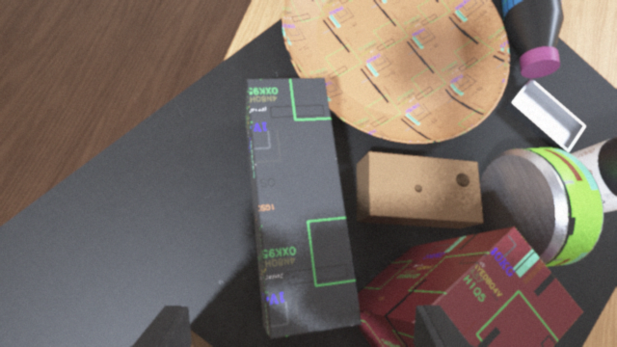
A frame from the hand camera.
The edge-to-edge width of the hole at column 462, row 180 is 1.1 centimetres.
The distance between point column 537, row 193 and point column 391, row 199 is 9.3 centimetres.
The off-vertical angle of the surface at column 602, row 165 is 0 degrees.
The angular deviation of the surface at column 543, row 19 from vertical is 61 degrees.
